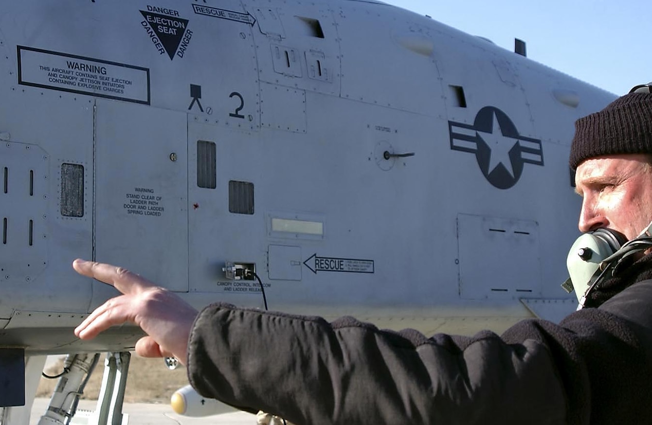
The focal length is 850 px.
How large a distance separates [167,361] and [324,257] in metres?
1.18

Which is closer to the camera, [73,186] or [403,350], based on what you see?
[403,350]

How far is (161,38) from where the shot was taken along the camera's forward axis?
4867 mm

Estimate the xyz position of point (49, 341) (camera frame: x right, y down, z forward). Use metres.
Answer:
(-1.53, 0.71, 4.67)

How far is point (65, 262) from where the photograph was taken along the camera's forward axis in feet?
14.0

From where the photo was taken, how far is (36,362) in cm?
545

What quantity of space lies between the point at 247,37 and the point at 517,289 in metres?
2.90

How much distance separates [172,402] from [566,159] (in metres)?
4.03

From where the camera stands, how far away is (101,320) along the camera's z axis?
1.59 meters

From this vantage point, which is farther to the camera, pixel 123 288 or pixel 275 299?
pixel 275 299

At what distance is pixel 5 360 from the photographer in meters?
4.58

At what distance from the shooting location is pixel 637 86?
210 cm

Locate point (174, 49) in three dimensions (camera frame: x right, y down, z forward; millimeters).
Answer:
(-883, -948, 4891)

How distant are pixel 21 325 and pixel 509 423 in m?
3.41

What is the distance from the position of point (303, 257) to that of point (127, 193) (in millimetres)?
1194

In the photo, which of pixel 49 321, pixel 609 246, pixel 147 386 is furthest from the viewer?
pixel 147 386

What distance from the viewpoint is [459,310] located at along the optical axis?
610 cm

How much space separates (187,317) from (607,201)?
1.07m

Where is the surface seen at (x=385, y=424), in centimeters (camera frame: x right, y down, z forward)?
(9, 33, 133)

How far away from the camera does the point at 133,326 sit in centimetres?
489

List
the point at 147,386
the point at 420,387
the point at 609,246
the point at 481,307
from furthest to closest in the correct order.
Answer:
the point at 147,386 > the point at 481,307 > the point at 609,246 > the point at 420,387

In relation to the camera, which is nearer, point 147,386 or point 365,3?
point 365,3

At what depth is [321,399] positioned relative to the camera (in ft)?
4.44
